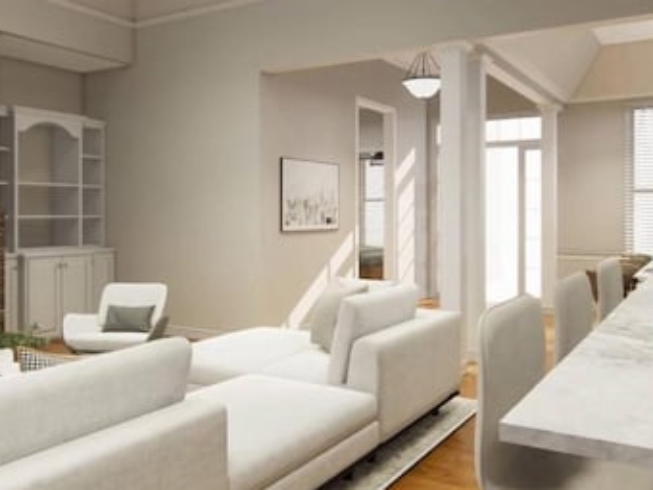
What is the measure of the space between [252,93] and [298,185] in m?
1.00

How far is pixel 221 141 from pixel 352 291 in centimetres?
274

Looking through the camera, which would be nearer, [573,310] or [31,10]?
[573,310]

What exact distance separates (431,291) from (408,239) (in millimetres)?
933

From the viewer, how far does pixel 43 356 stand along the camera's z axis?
2.70 m

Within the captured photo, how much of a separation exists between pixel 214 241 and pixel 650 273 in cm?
430

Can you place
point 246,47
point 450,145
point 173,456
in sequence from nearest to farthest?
point 173,456 < point 450,145 < point 246,47

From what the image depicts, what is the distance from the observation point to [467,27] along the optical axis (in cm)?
474

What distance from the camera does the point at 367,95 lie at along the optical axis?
294 inches

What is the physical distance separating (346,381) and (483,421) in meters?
1.73

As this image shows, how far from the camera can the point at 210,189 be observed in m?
6.12

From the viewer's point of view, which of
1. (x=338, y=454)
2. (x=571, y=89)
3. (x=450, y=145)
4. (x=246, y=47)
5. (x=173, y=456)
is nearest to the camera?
(x=173, y=456)

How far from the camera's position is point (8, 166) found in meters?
6.07

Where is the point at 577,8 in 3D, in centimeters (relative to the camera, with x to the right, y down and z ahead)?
(171, -161, 433)

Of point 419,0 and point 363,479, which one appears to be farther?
point 419,0

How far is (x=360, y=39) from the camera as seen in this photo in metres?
5.25

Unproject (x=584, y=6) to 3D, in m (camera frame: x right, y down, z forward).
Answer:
(1.75, -1.61, 4.30)

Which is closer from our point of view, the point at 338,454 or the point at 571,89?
the point at 338,454

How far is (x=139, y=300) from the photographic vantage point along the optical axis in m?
4.88

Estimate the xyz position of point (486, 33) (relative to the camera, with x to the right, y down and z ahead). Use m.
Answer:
(1.17, -1.54, 4.67)

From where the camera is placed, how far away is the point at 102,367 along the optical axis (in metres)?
1.88

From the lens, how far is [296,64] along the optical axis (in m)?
5.63

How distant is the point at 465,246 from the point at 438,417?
5.18 feet
